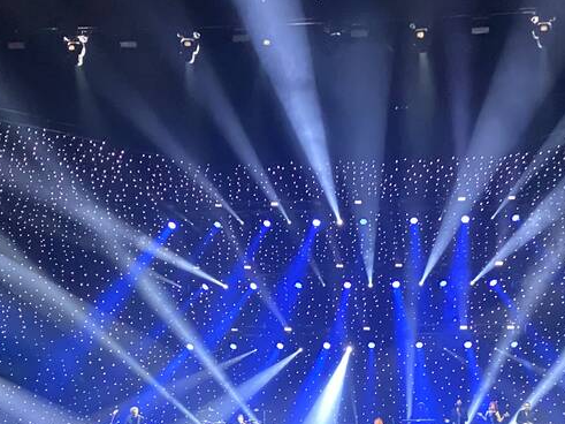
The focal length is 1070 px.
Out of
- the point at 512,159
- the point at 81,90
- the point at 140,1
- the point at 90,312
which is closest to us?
the point at 140,1

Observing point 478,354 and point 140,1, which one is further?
point 478,354

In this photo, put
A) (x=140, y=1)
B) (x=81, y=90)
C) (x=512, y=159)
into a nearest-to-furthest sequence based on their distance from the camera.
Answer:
(x=140, y=1), (x=81, y=90), (x=512, y=159)

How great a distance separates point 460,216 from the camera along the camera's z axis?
22885 millimetres

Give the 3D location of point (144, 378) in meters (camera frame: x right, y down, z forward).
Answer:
(-3.09, 3.74, 24.05)

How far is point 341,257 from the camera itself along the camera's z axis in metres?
25.8

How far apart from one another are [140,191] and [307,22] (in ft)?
27.9

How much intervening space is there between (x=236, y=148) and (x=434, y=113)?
3.35m

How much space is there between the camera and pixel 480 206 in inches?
867

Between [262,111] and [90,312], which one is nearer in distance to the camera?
[262,111]

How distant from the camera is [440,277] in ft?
85.5

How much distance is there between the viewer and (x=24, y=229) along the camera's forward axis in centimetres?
2054

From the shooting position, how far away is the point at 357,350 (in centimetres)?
2752

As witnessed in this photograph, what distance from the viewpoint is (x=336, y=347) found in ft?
90.2

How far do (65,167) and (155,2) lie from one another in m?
7.51

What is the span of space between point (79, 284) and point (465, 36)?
35.9 feet

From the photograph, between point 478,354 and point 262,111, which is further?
point 478,354

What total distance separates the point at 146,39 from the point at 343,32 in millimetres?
2803

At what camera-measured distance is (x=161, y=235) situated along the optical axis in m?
23.2

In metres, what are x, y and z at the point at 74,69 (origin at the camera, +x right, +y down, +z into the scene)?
(-2.92, -1.99, 15.50)

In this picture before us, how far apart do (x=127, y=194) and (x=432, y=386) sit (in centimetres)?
989

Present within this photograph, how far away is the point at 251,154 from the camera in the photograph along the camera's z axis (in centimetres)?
1790

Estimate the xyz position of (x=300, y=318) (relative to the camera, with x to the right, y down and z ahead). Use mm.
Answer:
(475, 2722, 27246)
